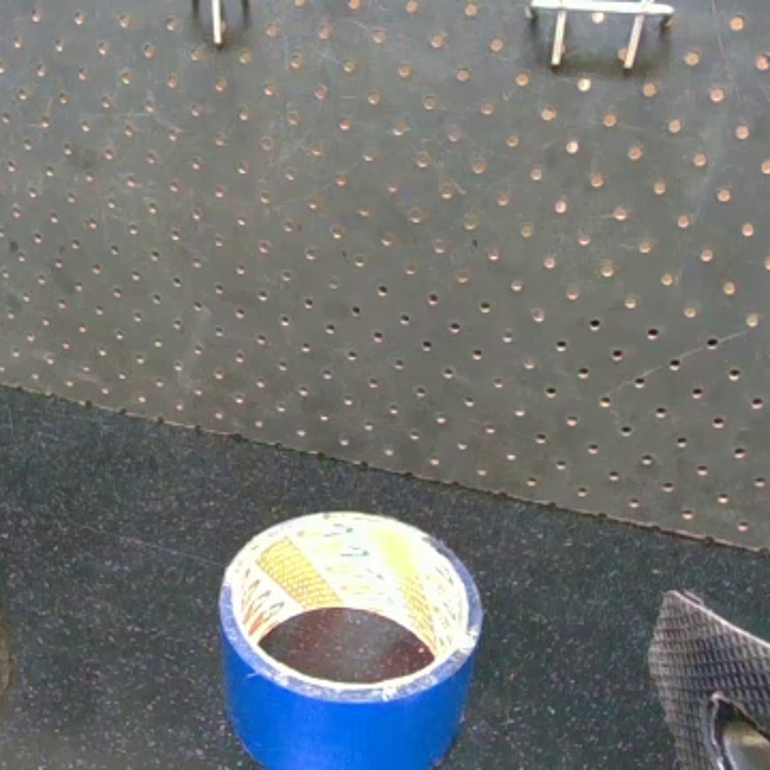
<question>Which way should the end effector shift to line up with the pegboard located at <595, 287>, left or right?</question>
<answer>right</answer>
<question>The gripper tips — how far from the tape roll located at <328, 563> in centimeters?</question>
<answer>19.6</answer>
<question>If the gripper moves 14 cm in the direction it points, is it still short of the pegboard located at <595, 287>, or not? Reply YES or NO.</question>
<answer>YES</answer>
